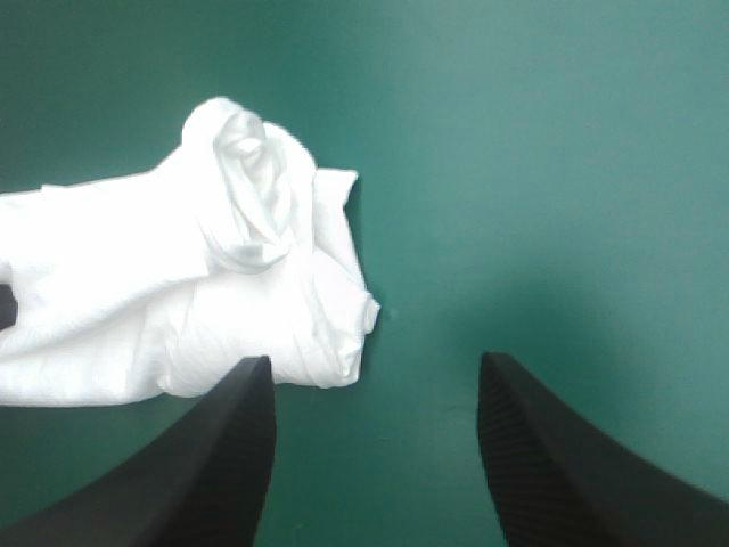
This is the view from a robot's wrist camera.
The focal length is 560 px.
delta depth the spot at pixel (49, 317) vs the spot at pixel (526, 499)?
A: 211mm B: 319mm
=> A: 211mm
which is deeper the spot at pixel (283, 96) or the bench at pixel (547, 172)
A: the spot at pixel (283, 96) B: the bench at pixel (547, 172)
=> A: the spot at pixel (283, 96)
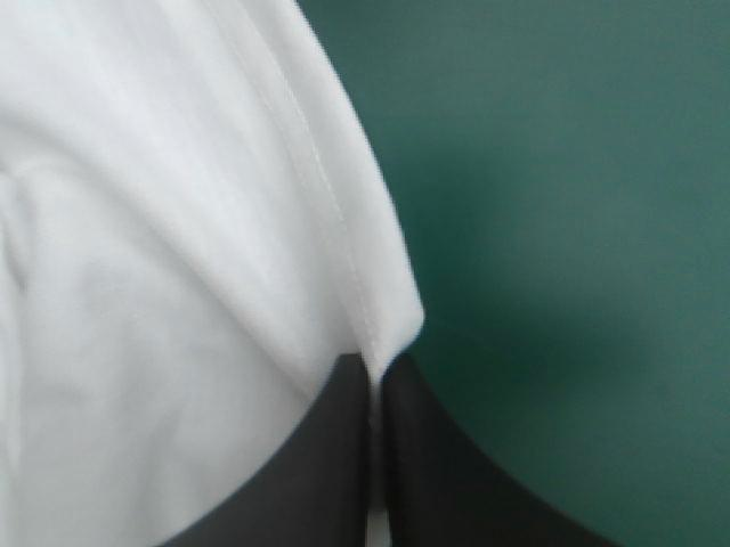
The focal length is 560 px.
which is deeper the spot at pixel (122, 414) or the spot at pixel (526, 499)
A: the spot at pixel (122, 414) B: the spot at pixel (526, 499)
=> A: the spot at pixel (122, 414)
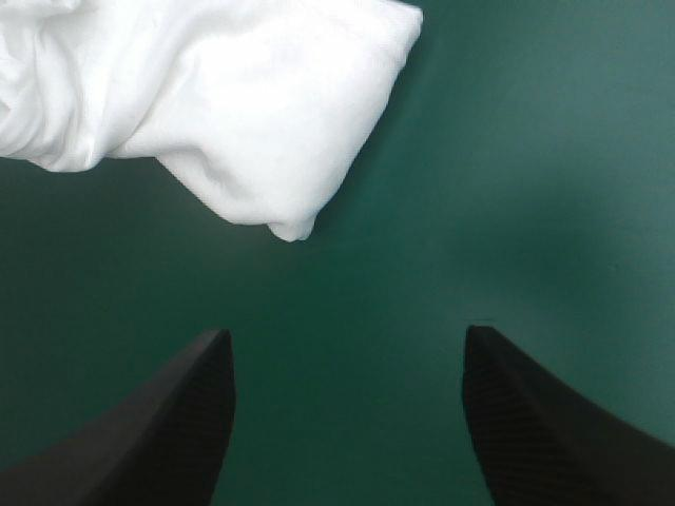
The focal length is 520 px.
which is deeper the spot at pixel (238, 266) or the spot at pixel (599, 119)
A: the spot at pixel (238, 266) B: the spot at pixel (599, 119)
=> A: the spot at pixel (238, 266)
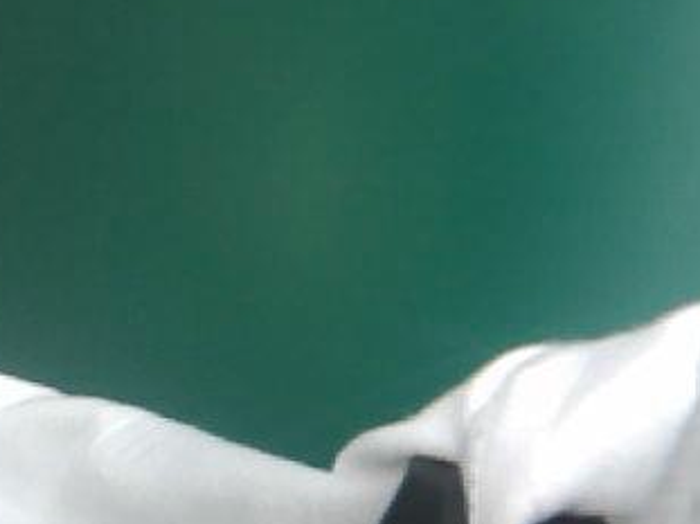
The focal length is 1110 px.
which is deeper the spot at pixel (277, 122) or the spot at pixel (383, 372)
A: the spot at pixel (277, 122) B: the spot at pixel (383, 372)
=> A: the spot at pixel (277, 122)
